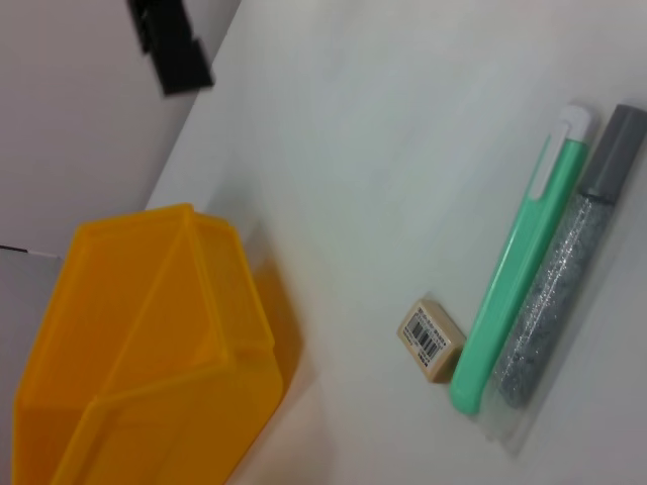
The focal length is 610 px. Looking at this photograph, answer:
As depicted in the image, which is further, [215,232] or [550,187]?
[215,232]

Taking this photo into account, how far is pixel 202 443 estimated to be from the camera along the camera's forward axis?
0.369 metres

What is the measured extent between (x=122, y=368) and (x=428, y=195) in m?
0.295

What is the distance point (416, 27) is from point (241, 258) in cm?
17.3

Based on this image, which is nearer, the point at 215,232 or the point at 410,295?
the point at 410,295

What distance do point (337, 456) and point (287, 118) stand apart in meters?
0.234

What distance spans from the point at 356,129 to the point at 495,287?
0.157 m

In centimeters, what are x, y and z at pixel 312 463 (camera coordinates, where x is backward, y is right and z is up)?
(-34.2, -0.2, -12.1)

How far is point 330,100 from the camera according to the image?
39.6 centimetres

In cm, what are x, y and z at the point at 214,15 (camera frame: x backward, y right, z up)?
(-60.1, -9.8, 22.3)

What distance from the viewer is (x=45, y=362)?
45.0cm

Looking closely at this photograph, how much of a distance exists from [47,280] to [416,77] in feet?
1.686

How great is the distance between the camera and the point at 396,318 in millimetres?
304

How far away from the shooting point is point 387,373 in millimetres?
303

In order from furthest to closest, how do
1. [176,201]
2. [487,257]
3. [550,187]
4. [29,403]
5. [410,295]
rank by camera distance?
1. [176,201]
2. [29,403]
3. [410,295]
4. [487,257]
5. [550,187]

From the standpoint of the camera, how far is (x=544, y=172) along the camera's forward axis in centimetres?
23.1

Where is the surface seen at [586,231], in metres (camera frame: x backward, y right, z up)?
(-0.215, 0.094, 0.005)

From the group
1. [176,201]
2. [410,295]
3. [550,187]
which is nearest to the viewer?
[550,187]

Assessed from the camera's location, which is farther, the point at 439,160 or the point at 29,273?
the point at 29,273

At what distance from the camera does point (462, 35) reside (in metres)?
0.301

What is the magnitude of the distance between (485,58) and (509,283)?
112mm

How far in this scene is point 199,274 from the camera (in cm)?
36.8

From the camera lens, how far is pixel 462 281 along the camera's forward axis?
272 millimetres
